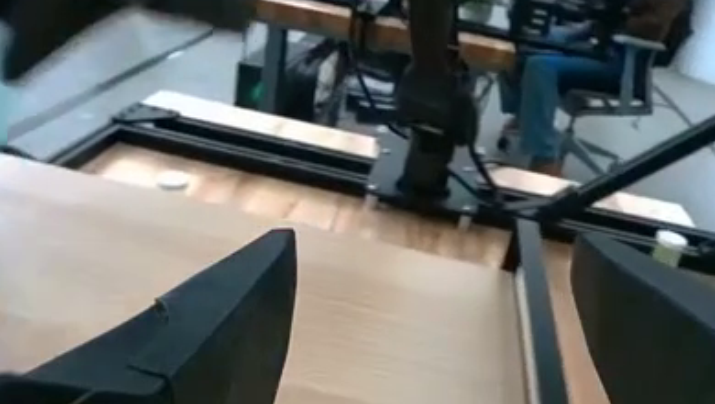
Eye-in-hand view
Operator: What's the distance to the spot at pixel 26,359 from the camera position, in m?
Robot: I'd say 0.230 metres.
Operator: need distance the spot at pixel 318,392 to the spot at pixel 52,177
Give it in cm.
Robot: I get 20.6 centimetres.
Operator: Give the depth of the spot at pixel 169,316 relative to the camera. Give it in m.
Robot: It's 0.073 metres away.
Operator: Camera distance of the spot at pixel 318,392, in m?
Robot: Close to 0.236 metres.
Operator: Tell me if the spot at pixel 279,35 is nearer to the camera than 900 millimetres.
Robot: no
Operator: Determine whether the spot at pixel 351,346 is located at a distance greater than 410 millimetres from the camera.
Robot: no
